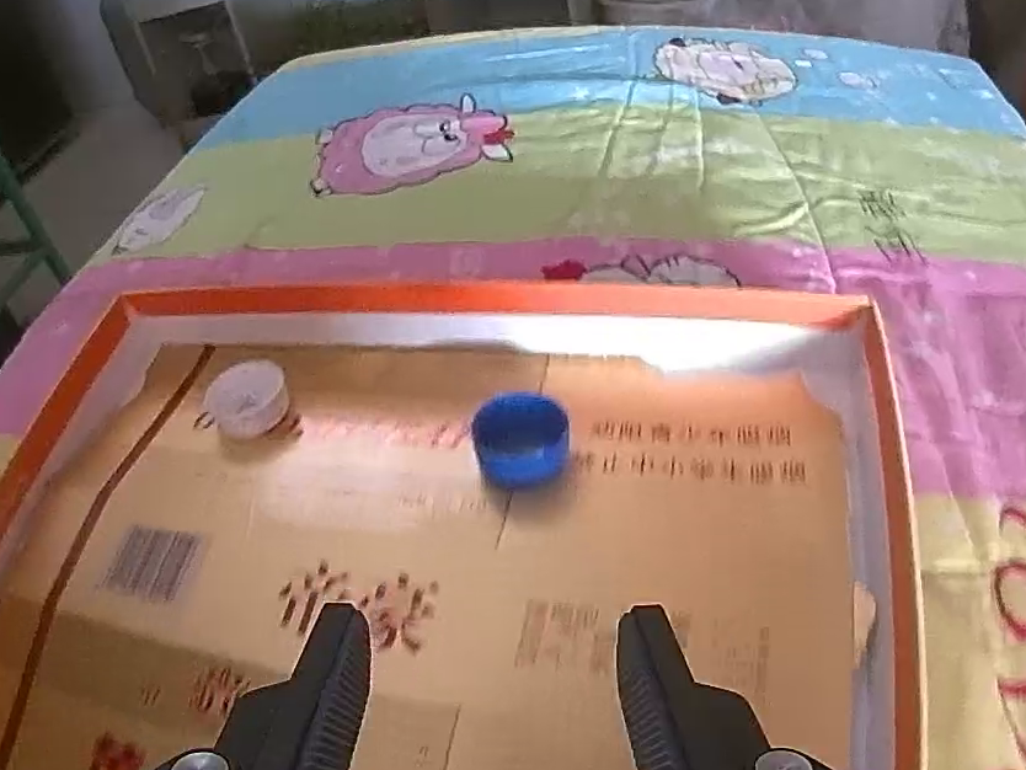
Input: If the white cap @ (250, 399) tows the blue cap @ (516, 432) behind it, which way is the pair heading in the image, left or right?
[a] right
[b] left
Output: [b]
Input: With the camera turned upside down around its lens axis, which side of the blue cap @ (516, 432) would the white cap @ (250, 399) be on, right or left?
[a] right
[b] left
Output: [a]
